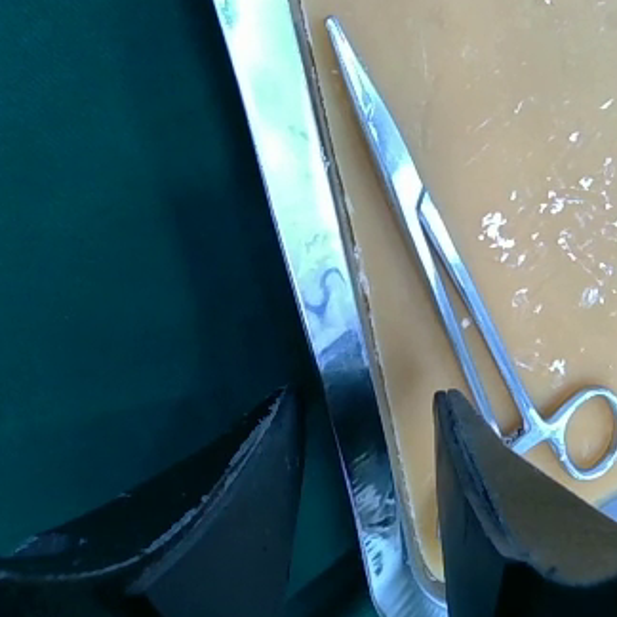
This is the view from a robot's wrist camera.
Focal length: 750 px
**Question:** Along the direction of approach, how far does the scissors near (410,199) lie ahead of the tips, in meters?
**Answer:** 0.029 meters.

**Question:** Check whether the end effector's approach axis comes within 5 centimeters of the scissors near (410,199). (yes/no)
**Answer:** Yes.

